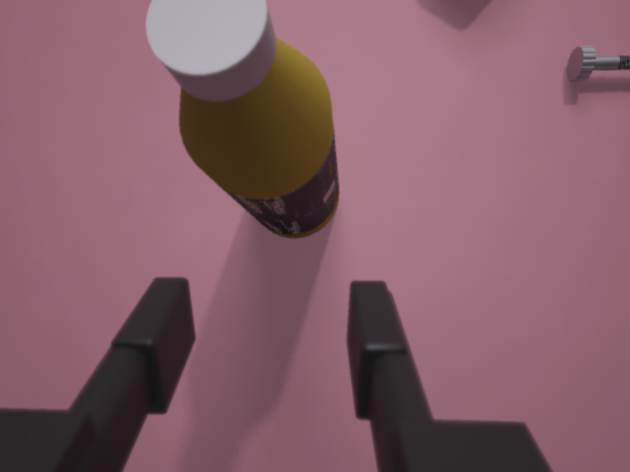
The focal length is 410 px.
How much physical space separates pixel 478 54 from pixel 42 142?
0.30m

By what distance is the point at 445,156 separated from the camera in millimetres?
255

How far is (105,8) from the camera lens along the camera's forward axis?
0.29 meters

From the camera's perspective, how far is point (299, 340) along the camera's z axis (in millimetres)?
245

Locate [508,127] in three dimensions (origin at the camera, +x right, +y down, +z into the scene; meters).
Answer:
(0.117, -0.066, 0.255)

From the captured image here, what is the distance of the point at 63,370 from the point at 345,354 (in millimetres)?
179

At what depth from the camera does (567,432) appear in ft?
0.74

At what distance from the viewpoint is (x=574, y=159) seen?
24.9 cm

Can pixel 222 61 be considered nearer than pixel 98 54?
Yes

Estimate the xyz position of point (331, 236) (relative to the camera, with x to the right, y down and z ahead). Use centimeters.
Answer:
(1.0, 0.0, 25.3)

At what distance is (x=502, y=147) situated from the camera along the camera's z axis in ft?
0.83

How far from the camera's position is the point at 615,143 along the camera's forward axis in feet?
0.81

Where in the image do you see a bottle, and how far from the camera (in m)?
[252,113], 0.117 m

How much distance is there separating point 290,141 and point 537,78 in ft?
0.67

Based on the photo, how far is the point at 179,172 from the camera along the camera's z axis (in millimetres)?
269

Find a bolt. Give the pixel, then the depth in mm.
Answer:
(588, 61), 239 mm

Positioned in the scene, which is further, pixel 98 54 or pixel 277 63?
pixel 98 54

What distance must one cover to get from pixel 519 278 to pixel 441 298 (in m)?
0.04
